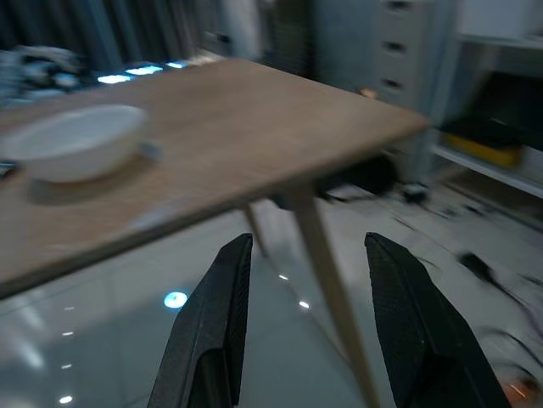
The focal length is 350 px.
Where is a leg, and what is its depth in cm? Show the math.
Pixel: (327, 289)
Edge pixels: (325, 301), (346, 293)
Size in pixels = √((346 − 325)² + (301 − 293)²) = 22 px
Real size ≈ 4.0 cm
Distance from the camera = focal length × real size ÷ size in pixels = 350 × 4.0 ÷ 22 = 63.6 cm
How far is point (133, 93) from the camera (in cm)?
83.5
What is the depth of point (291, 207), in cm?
51.4
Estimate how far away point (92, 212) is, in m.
0.38
